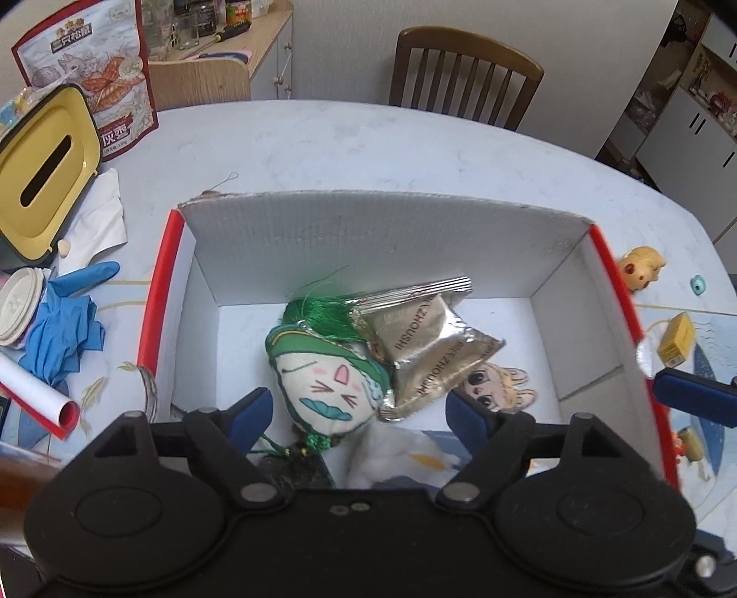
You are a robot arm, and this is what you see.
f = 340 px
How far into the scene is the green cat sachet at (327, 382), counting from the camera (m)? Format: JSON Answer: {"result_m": 0.172}
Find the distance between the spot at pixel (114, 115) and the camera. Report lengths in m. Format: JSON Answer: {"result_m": 0.283}
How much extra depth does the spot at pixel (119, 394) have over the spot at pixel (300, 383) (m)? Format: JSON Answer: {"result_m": 0.038}
